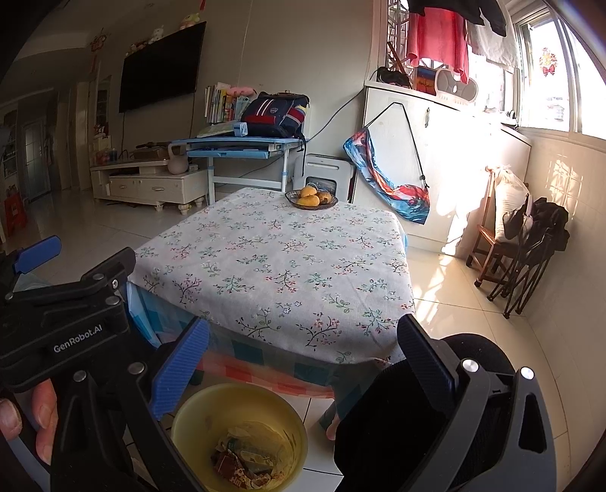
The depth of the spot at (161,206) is 1662 mm.
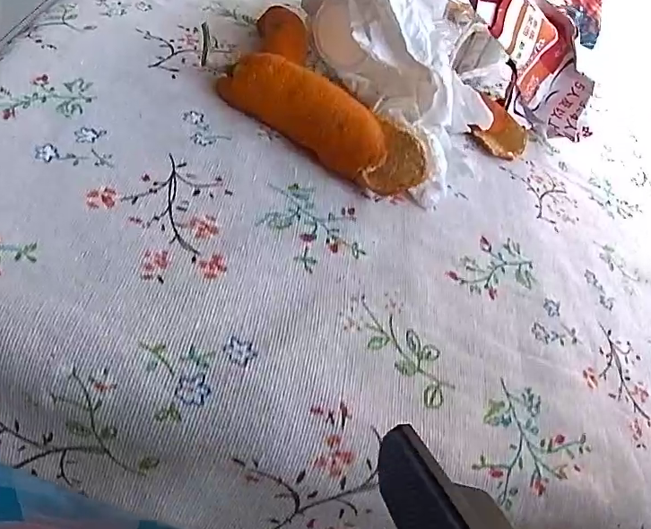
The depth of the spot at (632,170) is 361 mm.
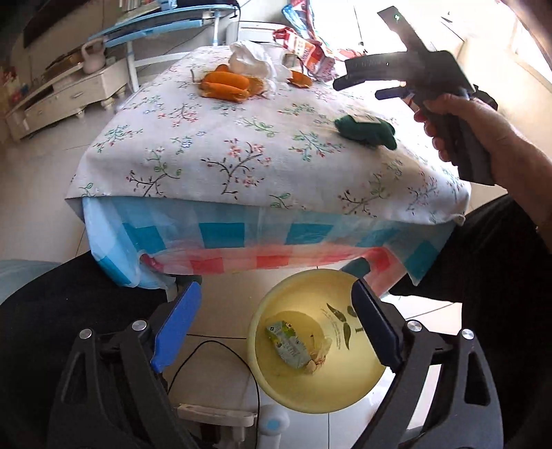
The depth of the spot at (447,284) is 237 mm.
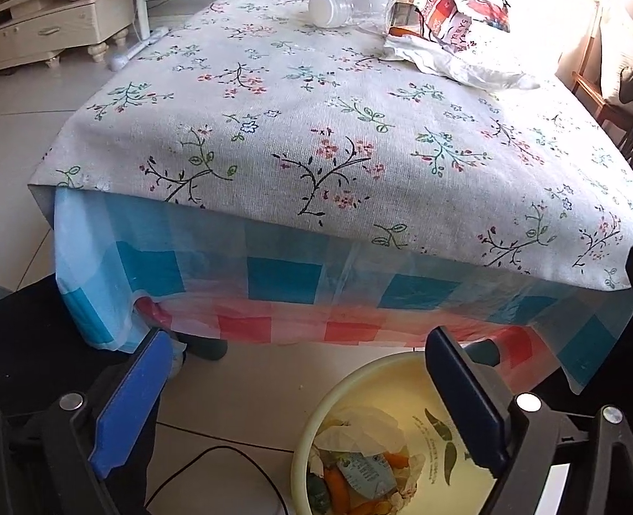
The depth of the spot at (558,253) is 191 mm.
